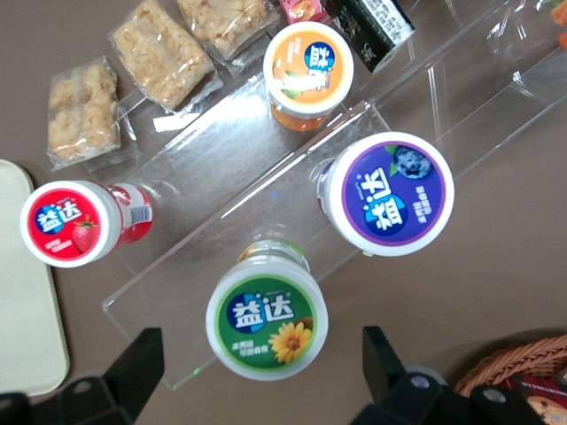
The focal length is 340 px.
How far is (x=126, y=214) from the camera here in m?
0.237

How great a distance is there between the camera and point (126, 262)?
0.382 metres

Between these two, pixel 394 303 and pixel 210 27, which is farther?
pixel 394 303

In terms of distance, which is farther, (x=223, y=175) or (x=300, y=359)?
(x=223, y=175)

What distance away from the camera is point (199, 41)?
335 mm

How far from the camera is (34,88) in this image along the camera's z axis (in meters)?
0.370

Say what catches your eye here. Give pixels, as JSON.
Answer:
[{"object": "clear stepped rack", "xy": [265, 191]}]

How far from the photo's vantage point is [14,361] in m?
0.387

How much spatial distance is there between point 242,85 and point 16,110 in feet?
0.821

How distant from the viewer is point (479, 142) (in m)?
0.371

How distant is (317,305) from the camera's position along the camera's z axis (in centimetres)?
15.2

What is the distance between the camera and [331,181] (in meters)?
0.149

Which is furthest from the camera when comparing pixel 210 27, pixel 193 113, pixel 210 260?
pixel 193 113

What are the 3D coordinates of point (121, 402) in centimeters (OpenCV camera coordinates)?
(-5.1, 5.9, 10.5)

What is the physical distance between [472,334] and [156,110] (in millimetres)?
435

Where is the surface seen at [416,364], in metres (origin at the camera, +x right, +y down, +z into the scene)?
(0.149, 0.174, 0.390)

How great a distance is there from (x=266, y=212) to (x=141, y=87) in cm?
20.9

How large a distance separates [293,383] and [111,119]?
346 millimetres
